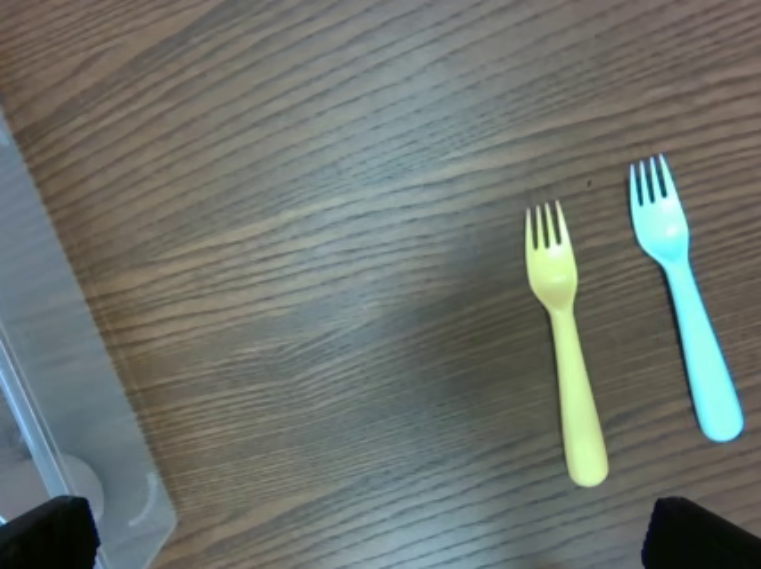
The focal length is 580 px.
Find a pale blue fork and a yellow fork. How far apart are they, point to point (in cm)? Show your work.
Pale blue fork: at (658, 211), depth ≈ 29.7 cm
Yellow fork: at (551, 261), depth ≈ 30.9 cm
Difference across the image ≈ 5.7 cm
Depth difference = 30.9 - 29.7 = 1.2 cm
Total distance = √(difference across the image² + depth difference²) = √(5.7² + 1.2²) = 5.8 cm
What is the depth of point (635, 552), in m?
0.335
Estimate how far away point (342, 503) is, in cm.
35.2
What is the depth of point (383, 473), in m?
0.346
